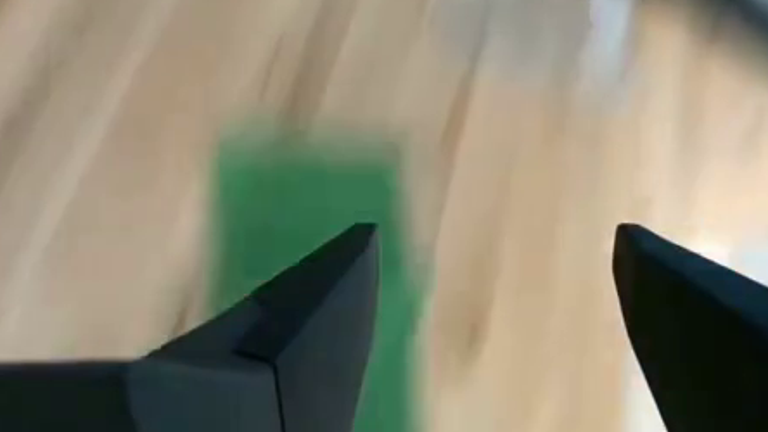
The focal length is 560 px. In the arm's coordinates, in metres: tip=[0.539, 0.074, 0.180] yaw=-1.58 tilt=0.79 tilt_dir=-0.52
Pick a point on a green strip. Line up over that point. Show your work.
Green strip: at (300, 235)
Spot straight below the gripper: (297, 294)
Gap right in the image ≈ -0.001 m
Gap up in the image ≈ 0.028 m
Image right, in the arm's axes = (cos(yaw), sin(yaw)) = (cos(-1.58), sin(-1.58)) = (-0.009, -1.000)
Image up, in the arm's axes = (-sin(yaw), cos(yaw)) = (1.000, -0.009)
Move = gap right × image right + gap up × image up = -0.001 × (-0.009, -1.000) + 0.028 × (1.000, -0.009) = (0.028, 0.001) m
Goal = tip + move = (0.539, 0.074) + (0.028, 0.001) = (0.567, 0.075) m
Distance to move = √(0.028² + 0.001²) = 0.028 m
Already lined up (within 0.02 m)? 0.028 ≥ 0.02, so no
